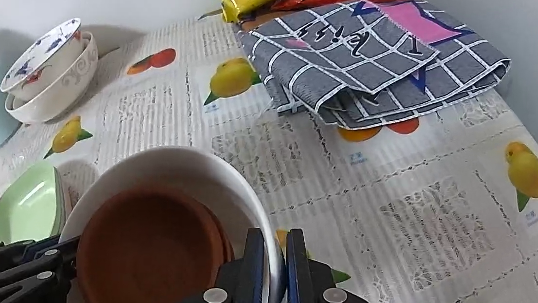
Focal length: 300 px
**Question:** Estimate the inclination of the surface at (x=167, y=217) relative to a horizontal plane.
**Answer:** 32 degrees

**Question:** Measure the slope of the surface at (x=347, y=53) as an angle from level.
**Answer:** 5 degrees

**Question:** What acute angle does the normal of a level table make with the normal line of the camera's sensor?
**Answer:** 38 degrees

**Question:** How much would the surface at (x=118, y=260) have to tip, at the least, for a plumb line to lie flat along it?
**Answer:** 61 degrees

